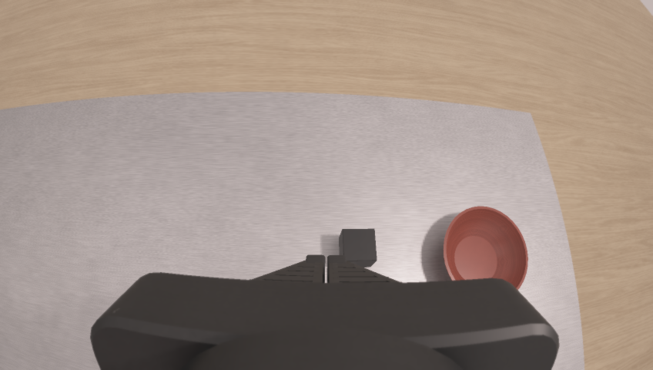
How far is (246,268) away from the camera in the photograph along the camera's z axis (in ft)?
1.070

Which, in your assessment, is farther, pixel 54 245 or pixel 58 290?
pixel 54 245

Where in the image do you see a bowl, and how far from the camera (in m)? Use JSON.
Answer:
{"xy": [485, 247], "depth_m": 0.350}

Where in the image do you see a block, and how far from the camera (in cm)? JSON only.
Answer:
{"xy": [358, 246], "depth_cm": 31.3}

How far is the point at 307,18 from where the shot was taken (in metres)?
1.564

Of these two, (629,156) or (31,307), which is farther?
(629,156)

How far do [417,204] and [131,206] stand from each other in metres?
0.326

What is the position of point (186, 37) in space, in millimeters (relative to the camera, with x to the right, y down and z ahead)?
(-684, -722, 1458)

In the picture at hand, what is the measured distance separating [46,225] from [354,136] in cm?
40.5

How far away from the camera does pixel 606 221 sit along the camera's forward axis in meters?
1.205

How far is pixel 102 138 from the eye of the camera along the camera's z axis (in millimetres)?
377

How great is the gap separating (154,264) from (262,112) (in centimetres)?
21.9

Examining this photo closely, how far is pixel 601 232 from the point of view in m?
1.179

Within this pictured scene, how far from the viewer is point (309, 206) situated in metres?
0.361

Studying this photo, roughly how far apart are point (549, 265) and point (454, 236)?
0.475 feet

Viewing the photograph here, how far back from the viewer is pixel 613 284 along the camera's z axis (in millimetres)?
1075

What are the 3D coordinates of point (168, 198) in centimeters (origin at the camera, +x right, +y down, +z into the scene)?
(-17.6, 1.5, 35.0)

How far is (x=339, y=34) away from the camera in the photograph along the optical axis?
4.998 ft
